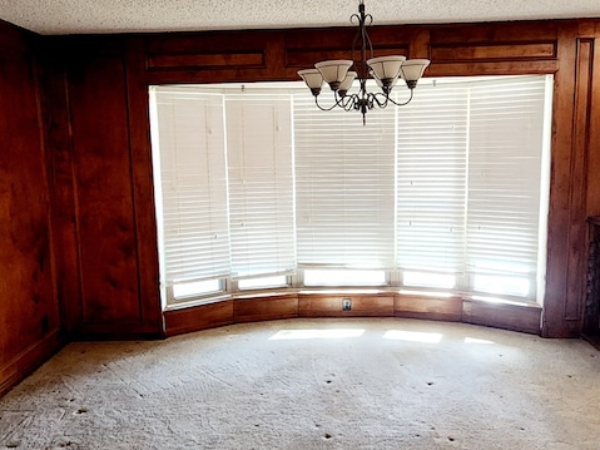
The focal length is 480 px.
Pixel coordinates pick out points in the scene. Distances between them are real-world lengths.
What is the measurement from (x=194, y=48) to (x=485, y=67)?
92.5 inches

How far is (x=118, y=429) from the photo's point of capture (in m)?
2.84

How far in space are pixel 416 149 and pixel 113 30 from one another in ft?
9.02

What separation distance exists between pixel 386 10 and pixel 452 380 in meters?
2.63

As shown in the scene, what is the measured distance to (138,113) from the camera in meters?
4.01

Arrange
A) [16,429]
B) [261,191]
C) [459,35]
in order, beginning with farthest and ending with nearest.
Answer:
[261,191] > [459,35] > [16,429]

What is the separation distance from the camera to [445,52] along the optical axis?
387cm

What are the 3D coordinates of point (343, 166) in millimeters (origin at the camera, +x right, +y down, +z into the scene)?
(412, -554, 4550)

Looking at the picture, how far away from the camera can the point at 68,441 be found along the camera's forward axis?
273cm

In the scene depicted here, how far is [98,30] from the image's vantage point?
3.79 meters

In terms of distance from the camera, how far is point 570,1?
10.8 ft

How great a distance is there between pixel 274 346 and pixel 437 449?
5.65 ft

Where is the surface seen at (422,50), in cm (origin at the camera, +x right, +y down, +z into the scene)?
(99, -140, 389)

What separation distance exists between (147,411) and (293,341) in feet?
4.65

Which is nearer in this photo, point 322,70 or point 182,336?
point 322,70

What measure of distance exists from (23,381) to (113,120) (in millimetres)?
2117

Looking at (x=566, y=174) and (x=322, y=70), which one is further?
(x=566, y=174)

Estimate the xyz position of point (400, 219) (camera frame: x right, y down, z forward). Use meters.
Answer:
(0.95, -0.05, 4.58)

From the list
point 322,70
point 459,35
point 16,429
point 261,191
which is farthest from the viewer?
point 261,191

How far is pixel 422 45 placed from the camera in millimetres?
3882

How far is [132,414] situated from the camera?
9.85 ft

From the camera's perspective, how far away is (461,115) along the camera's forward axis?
4265mm

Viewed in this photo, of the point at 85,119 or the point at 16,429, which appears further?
the point at 85,119
